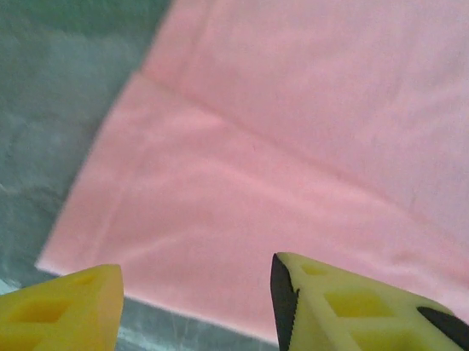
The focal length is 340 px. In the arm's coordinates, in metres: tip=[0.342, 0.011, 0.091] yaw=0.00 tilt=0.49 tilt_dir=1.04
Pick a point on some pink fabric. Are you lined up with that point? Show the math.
Pink fabric: at (292, 118)
Going straight down, the gripper lands at: (157, 211)
Gap right in the image ≈ 0.075 m
Gap up in the image ≈ 0.046 m
Image right, in the arm's axes = (cos(yaw), sin(yaw)) = (cos(0.00), sin(0.00)) = (1.000, 0.000)
Image up, in the arm's axes = (-sin(yaw), cos(yaw)) = (0.000, 1.000)
Move = gap right * image right + gap up * image up = 0.075 * (1.000, 0.000) + 0.046 * (0.000, 1.000) = (0.075, 0.046) m
Goal = tip + move = (0.342, 0.011) + (0.075, 0.046) = (0.417, 0.057) m
Distance to move = sqrt(0.075^2 + 0.046^2) = 0.088 m
Lined up (within 0.02 m)? 0.088 >= 0.02, so no
